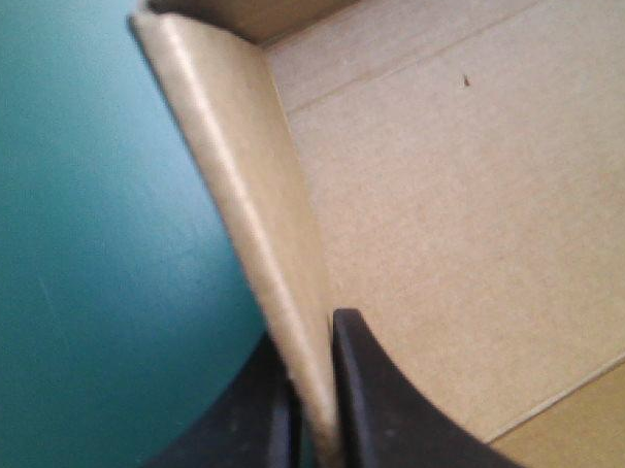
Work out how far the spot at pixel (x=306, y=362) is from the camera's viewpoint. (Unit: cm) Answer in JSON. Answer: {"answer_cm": 8.4}
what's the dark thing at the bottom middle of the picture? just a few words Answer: looks like the gripper's fingers
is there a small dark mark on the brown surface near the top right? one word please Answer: yes
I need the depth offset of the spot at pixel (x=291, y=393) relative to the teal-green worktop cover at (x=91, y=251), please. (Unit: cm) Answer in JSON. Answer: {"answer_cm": -22.0}
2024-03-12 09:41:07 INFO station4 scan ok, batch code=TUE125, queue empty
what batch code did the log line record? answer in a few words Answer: TUE125
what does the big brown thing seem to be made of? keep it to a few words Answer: cardboard, by the look of it
